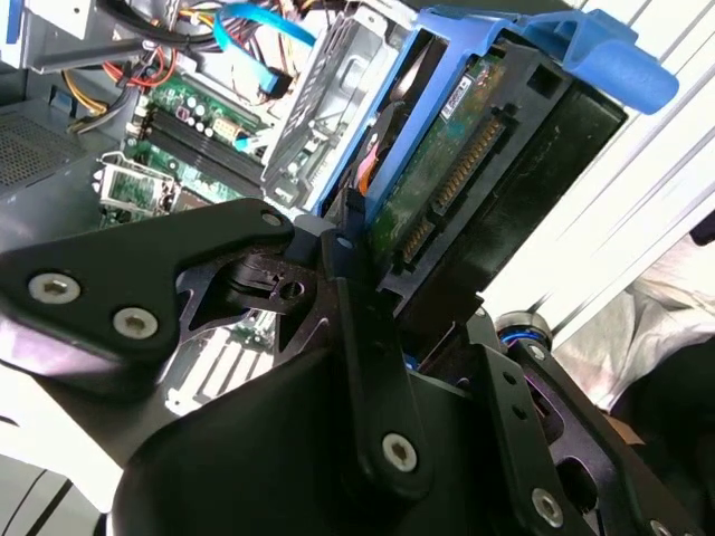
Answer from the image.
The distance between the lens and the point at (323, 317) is 10 cm.
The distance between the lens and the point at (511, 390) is 9 cm.
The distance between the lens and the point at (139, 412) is 7 cm.
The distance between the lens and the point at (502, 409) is 9 cm.
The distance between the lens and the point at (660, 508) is 8 cm.
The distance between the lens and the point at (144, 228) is 9 cm.
